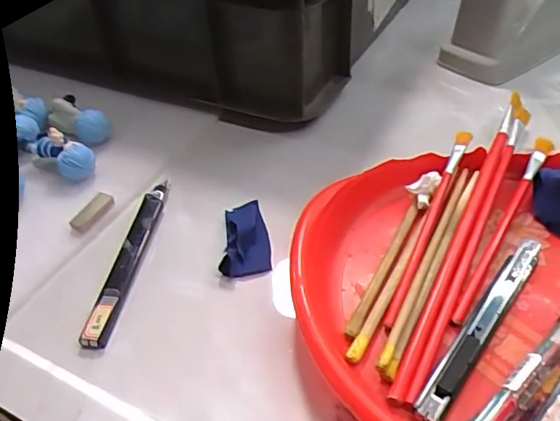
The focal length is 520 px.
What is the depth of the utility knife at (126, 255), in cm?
34.2
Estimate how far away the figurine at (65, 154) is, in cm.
40.7
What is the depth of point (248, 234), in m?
0.339
